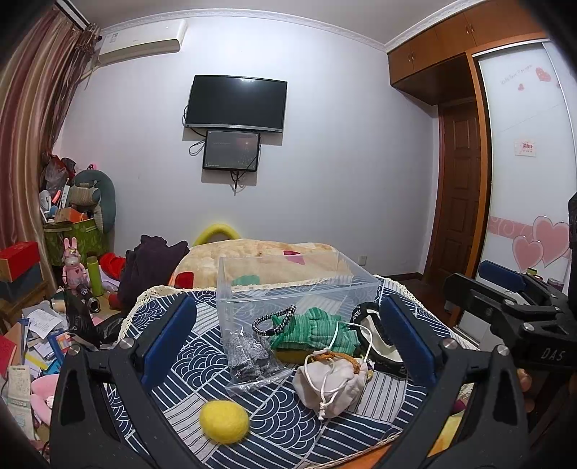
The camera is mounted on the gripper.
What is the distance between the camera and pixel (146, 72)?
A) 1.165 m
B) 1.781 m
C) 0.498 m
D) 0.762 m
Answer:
A
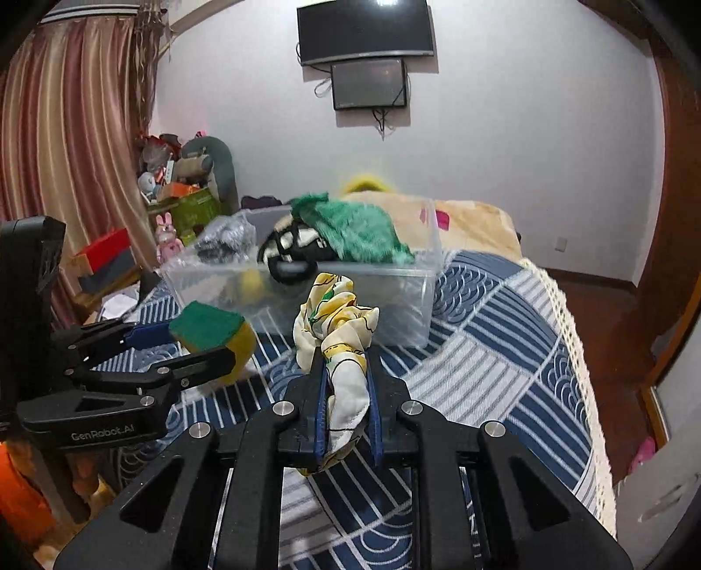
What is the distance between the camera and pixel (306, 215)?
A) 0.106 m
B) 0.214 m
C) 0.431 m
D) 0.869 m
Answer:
B
